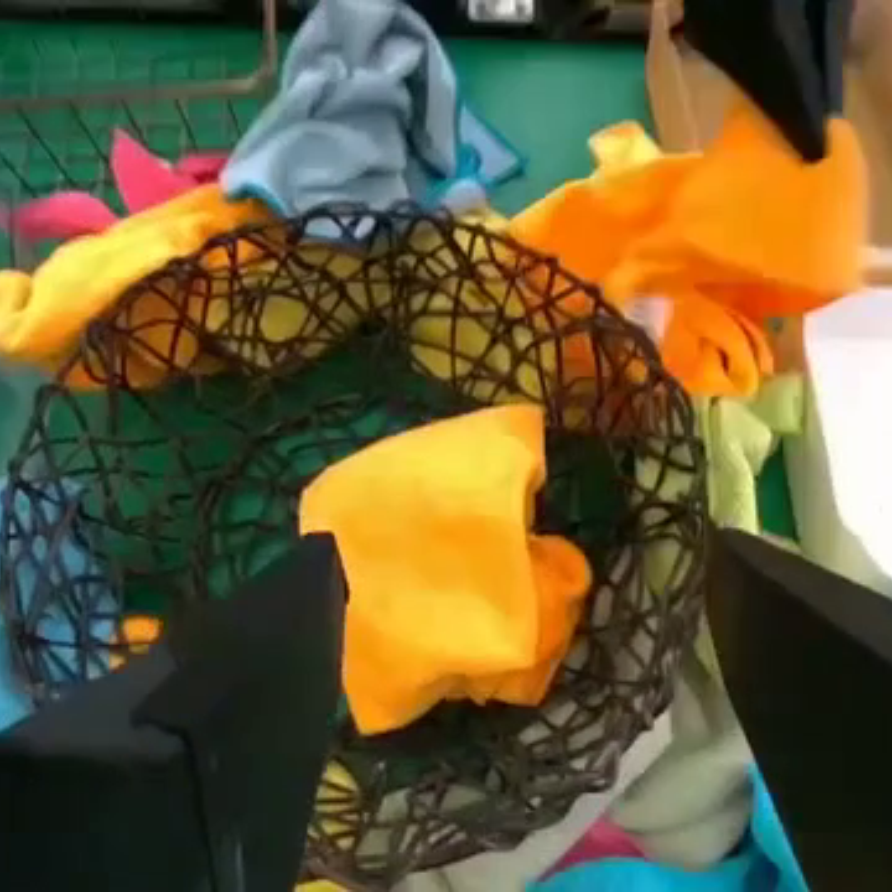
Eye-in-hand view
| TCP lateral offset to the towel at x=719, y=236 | 10.7 cm right. |
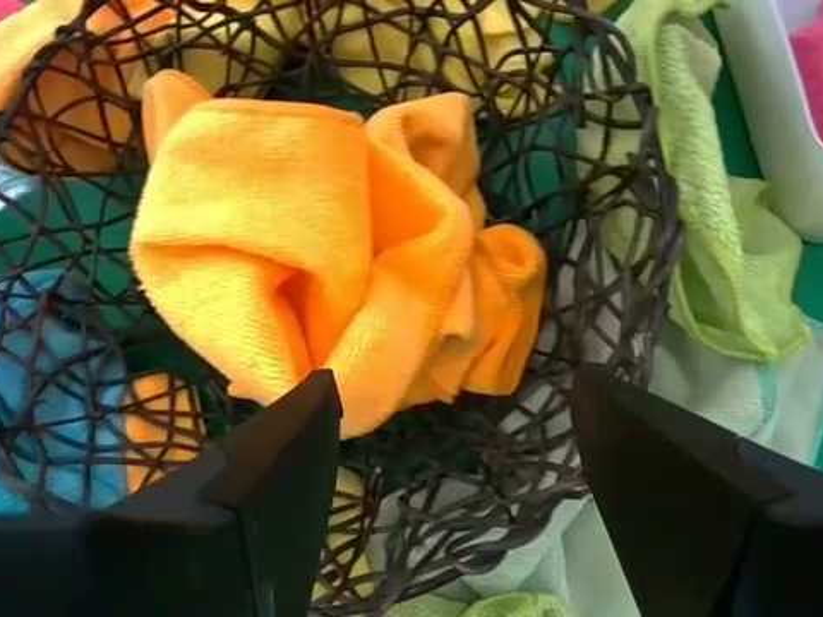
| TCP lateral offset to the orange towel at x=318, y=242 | 4.0 cm left. |
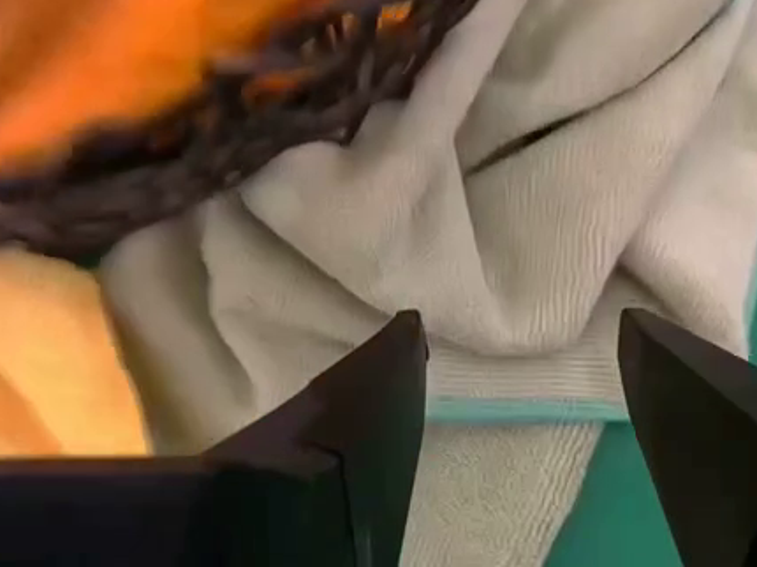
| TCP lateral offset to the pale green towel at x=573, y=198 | 2.2 cm right. |
